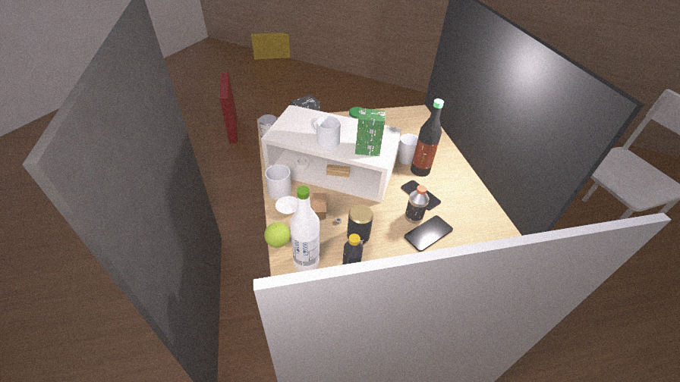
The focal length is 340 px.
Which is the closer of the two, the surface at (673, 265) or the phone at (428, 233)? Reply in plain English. The phone at (428, 233) sits closer.
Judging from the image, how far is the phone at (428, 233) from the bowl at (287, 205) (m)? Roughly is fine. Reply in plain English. Looks like 0.5 m.
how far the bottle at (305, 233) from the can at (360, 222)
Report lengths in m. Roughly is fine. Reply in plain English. Just about 0.2 m.
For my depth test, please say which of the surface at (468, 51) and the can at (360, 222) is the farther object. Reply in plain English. I think the surface at (468, 51).
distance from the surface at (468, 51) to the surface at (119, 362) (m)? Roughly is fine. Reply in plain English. Approximately 2.0 m.
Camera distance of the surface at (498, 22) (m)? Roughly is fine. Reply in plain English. The surface at (498, 22) sits about 1.1 m away.
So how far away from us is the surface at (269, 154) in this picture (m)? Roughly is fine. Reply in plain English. Estimated at 1.2 m.
